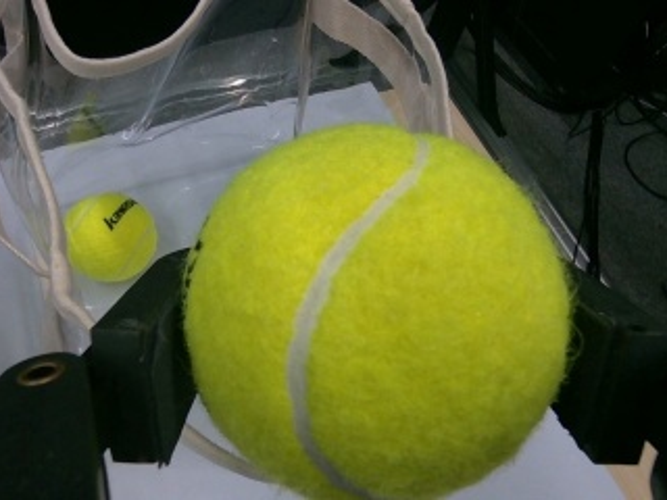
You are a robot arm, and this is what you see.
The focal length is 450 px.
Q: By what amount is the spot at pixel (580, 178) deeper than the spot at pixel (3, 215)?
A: 1031 mm
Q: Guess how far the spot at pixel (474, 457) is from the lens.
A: 62 mm
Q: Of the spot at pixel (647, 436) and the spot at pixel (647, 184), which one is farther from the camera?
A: The spot at pixel (647, 184)
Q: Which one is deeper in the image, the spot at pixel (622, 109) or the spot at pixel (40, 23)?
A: The spot at pixel (622, 109)
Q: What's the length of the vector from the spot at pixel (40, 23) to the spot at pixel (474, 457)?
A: 263 mm
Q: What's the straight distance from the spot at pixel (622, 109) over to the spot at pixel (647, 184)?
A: 317 mm
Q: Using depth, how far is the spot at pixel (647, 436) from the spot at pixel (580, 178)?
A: 1516 mm
